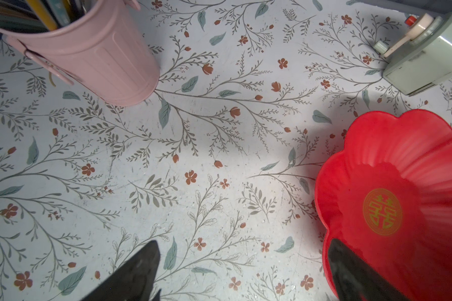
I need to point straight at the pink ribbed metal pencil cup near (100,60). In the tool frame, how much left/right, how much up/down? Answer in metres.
Move 0.130 metres left and 0.088 metres up.
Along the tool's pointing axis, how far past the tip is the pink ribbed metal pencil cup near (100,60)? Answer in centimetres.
Roughly 11.7 centimetres ahead of the tips.
